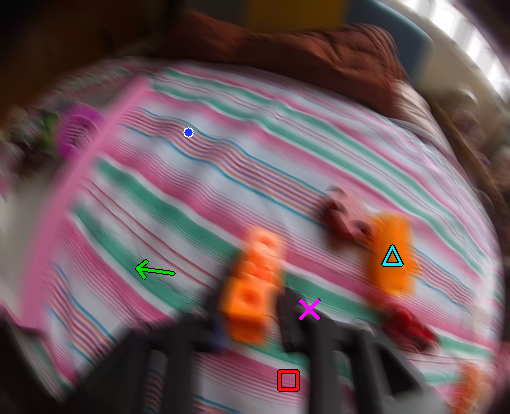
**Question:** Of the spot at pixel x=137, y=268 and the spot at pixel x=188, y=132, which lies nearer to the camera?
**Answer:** spot at pixel x=137, y=268

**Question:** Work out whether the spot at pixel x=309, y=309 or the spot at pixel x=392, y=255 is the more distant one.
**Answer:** spot at pixel x=392, y=255

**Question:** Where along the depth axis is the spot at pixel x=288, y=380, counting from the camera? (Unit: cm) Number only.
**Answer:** 9.3

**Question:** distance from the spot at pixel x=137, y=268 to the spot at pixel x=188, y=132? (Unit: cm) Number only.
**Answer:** 13.0

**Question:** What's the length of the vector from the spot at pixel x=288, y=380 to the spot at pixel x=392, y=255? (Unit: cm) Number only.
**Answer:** 11.5

